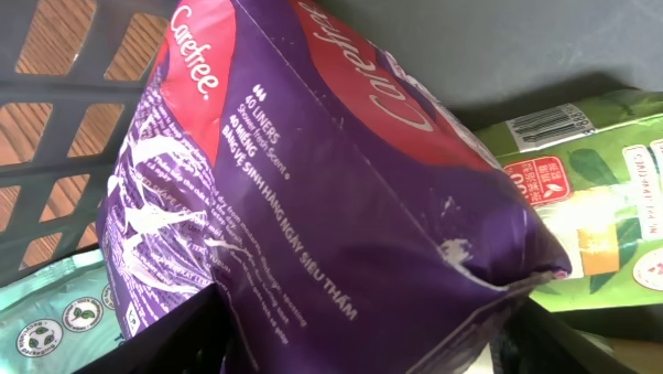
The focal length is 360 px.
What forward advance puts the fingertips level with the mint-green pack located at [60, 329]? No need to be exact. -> 4 cm
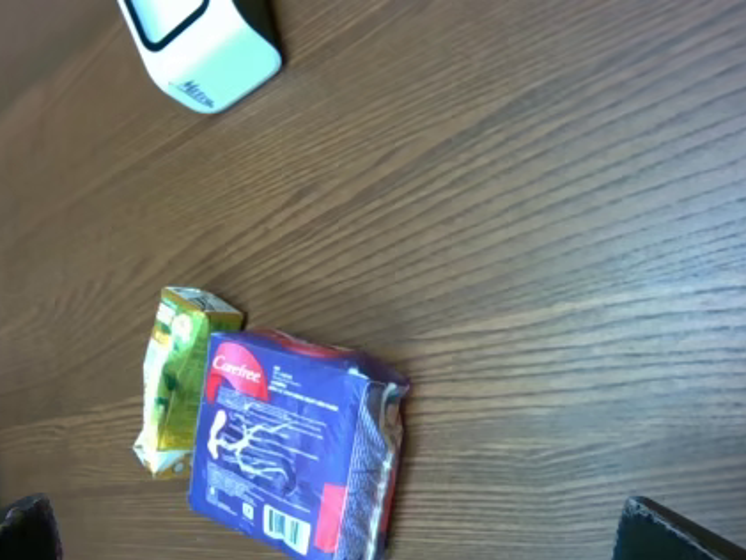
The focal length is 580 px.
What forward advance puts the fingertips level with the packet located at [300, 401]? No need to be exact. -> 20 cm
